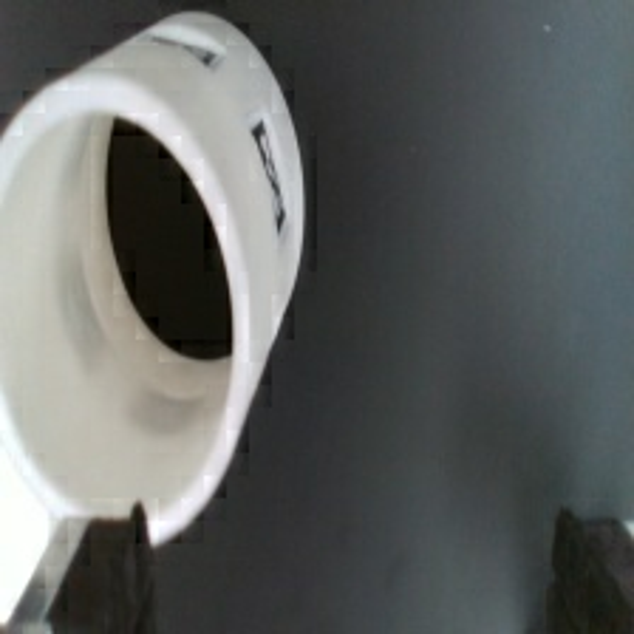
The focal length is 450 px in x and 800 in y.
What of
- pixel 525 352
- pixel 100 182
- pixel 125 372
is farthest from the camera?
pixel 525 352

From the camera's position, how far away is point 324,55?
19.0 cm

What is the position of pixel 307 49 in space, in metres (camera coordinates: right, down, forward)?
(-0.006, -0.063, 0.189)

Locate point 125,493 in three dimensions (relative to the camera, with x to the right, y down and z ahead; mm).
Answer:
(-54, 28, 124)

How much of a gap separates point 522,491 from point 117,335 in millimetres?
194

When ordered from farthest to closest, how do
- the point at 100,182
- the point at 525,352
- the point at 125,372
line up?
the point at 525,352 > the point at 100,182 > the point at 125,372

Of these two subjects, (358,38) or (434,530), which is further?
(434,530)

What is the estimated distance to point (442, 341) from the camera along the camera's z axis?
213mm

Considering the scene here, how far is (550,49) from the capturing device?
0.195 m

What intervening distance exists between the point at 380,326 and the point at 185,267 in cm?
9.1

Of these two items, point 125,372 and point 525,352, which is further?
point 525,352

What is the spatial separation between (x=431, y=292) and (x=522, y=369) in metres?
0.051

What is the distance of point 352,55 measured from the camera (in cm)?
19.1

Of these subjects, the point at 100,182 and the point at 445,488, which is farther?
the point at 445,488

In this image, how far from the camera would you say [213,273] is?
0.201 metres

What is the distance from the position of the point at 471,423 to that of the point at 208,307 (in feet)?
0.427

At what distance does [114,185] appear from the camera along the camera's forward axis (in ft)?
0.632

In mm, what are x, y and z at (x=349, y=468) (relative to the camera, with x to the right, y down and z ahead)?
(14, 44, 220)

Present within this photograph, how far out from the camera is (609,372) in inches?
8.66

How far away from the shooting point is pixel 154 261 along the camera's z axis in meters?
0.199

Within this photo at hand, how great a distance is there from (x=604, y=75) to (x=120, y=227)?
216 mm

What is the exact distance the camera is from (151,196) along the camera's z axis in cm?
19.5

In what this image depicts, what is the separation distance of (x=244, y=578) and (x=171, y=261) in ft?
0.317
